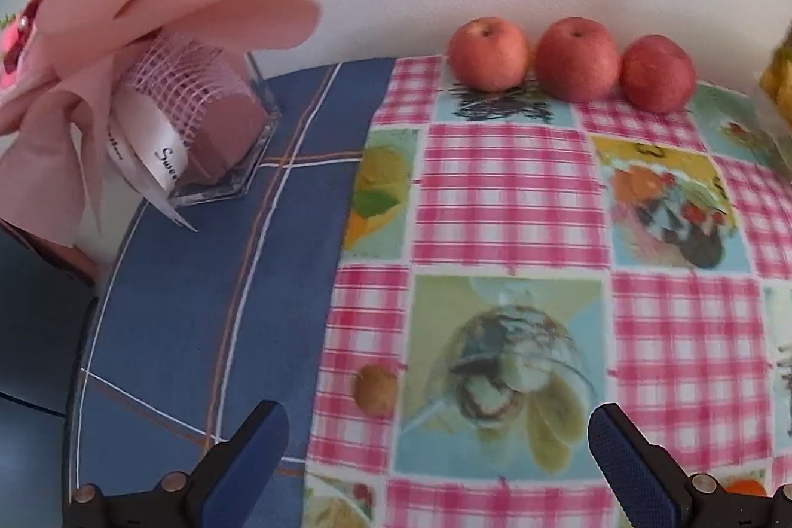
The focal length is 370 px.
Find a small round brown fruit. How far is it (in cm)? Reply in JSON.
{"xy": [374, 387], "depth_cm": 17.8}
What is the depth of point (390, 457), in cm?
18.2
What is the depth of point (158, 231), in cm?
27.9
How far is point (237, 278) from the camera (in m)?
0.241
